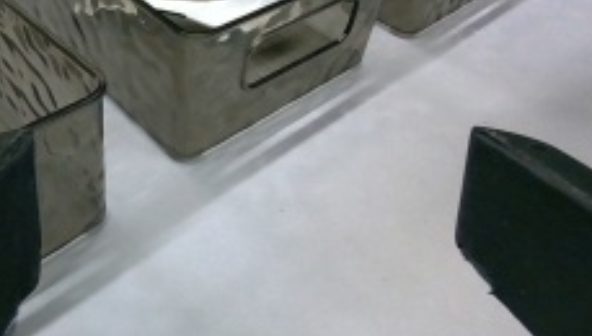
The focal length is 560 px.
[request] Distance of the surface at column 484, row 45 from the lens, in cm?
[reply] Somewhere near 39.9 cm.
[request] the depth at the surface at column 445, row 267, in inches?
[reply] Depth: 10.4 in.
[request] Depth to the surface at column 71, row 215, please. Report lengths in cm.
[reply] 21.6 cm from the camera.
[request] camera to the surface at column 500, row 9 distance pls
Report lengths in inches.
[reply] 17.3 in or so.
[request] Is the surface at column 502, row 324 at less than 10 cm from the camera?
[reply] No
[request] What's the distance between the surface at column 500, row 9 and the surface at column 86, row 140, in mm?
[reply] Around 351 mm, point to point.
